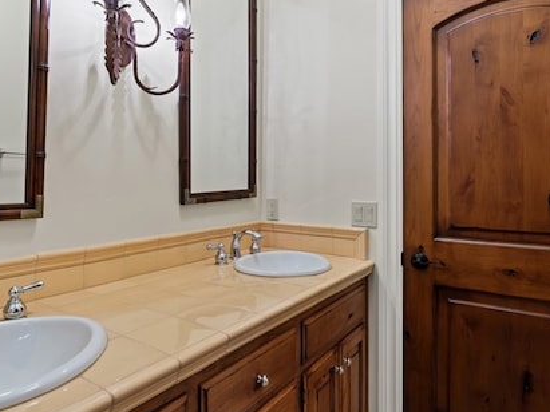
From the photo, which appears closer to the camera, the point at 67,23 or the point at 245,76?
the point at 67,23

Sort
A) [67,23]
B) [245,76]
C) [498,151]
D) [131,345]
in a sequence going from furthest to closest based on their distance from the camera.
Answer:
[245,76]
[498,151]
[67,23]
[131,345]

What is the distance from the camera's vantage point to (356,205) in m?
1.92

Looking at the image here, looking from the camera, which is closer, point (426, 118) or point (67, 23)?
point (67, 23)

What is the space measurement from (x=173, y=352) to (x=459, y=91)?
143 cm

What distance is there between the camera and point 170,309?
118 cm

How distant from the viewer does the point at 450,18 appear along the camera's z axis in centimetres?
170

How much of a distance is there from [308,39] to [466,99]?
0.73m

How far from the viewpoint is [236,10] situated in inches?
78.0

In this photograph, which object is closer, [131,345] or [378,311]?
[131,345]

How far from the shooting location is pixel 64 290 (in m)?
1.26

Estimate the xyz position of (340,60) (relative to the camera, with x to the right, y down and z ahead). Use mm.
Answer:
(283, -643, 1917)

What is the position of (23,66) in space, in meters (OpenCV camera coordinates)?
(-0.72, -0.40, 1.13)

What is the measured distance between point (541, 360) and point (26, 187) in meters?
1.80

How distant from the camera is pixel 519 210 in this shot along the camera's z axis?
5.44 feet

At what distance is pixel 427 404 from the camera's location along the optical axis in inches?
72.9

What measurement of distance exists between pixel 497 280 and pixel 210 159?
1.18 meters

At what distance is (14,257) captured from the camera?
114 cm

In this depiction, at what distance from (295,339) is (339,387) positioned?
42 cm

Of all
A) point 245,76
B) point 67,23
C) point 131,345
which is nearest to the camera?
point 131,345

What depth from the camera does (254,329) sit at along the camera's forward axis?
3.66ft

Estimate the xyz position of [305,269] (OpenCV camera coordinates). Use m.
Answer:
(0.12, 0.26, 1.85)

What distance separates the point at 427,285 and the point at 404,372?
38 cm
